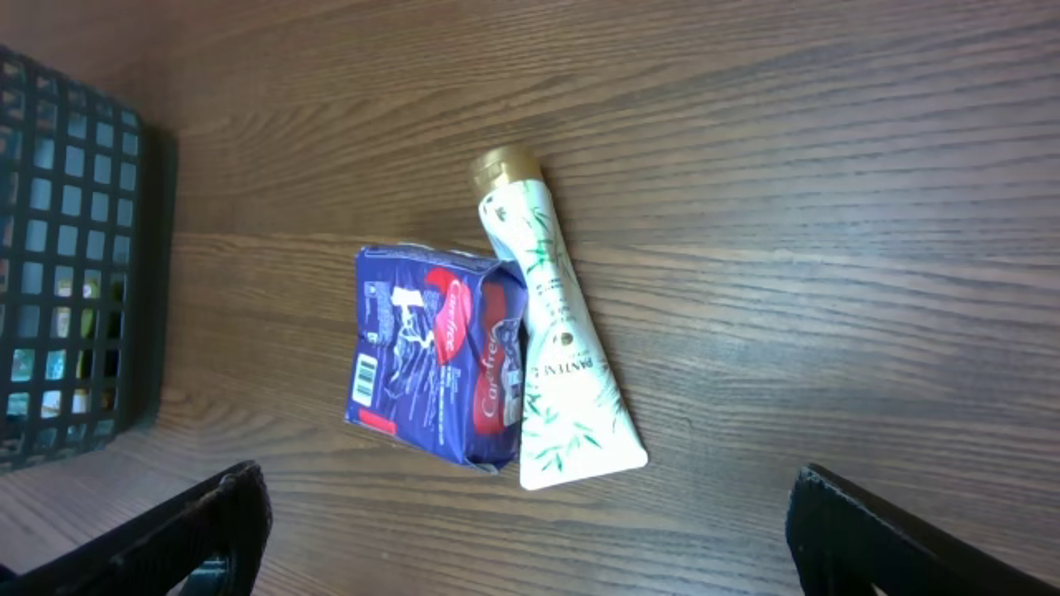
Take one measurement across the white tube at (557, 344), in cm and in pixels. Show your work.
Actual size ≈ 20.8 cm
Opposite edges: (516, 148), (585, 477)
Size in pixels = √((585 - 516)² + (477 - 148)²) = 336 px
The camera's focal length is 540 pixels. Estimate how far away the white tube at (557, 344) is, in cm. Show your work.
Distance = focal length · actual size / size in pixels = 540 · 20.8 / 336 = 33.4 cm
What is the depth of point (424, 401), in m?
0.328
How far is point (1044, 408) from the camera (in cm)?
24.9
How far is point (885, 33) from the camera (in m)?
0.292
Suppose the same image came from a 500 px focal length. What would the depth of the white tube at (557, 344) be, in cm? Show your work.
Distance = focal length · actual size / size in pixels = 500 · 20.8 / 336 = 31.0 cm
